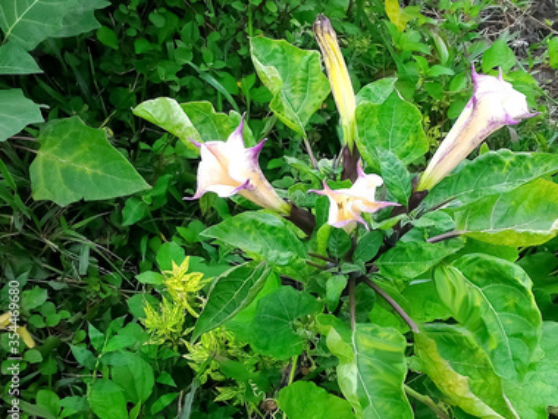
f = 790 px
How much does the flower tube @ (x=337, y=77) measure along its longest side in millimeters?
Around 137 mm, longest side.

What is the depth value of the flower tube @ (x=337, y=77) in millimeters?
Maybe 797 mm.

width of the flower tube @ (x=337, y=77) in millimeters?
I'd say 20 mm.

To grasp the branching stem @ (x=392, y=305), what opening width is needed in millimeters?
Just about 6 mm.

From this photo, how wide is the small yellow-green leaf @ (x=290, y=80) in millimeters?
Probably around 60 mm.

